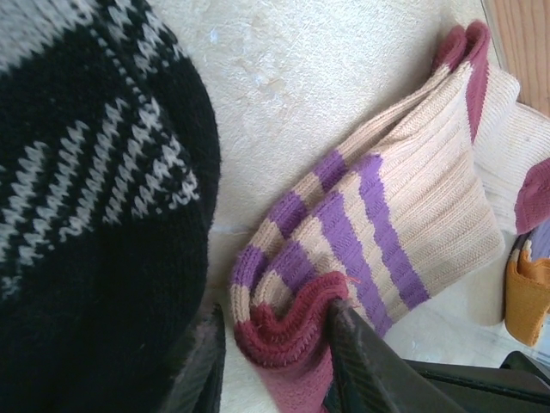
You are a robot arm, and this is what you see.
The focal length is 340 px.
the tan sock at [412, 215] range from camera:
5.3 inches.
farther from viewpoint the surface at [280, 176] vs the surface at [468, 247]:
The surface at [468, 247].
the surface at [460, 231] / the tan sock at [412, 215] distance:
1.0 inches.
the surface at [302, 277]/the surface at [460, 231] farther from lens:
The surface at [460, 231].
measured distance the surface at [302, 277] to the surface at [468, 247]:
3.3 inches.
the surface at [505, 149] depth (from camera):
7.2 inches.
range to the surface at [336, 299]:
3.7 inches.
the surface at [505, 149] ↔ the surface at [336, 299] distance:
6.0 inches.
